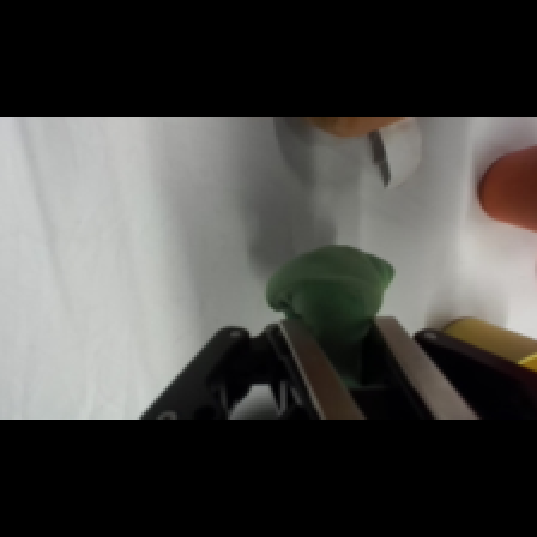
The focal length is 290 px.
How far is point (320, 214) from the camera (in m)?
0.244
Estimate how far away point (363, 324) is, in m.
0.119
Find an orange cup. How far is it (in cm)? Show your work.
Position in the image: (507, 192)
Edges: (508, 154), (508, 221)
Span in pixels = 221 - 154 = 67 px
Physical span: about 5.3 cm
Depth = focal length * physical span / span in pixels = 290 * 5.3 / 67 = 22.9 cm
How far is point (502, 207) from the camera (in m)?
0.225
